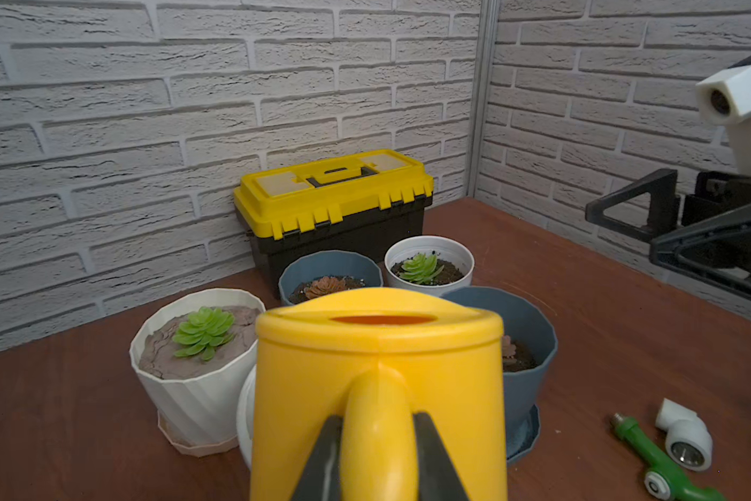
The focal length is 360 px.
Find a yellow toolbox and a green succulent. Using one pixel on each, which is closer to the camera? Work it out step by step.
Yellow toolbox: at (350, 203), depth ≈ 63.4 cm
Green succulent: at (203, 332), depth ≈ 39.4 cm
Comparison: 39.4 < 63.4
Answer: green succulent
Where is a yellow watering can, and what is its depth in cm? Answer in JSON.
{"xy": [378, 448], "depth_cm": 5.9}
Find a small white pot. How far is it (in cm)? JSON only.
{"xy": [413, 245], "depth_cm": 58.1}
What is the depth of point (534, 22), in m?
0.844
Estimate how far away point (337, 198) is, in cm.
62.1
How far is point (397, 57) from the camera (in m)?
0.815
